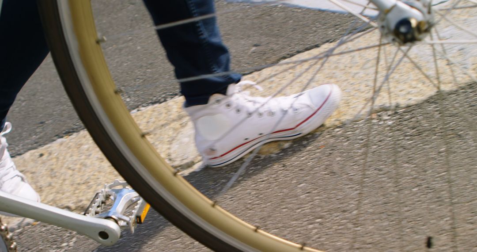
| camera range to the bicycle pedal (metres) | 1.22 |
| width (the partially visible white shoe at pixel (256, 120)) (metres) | 0.11 |
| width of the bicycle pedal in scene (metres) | 0.09 |
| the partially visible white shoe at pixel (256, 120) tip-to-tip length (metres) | 0.26 |
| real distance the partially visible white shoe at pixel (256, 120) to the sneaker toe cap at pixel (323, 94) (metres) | 0.13 |
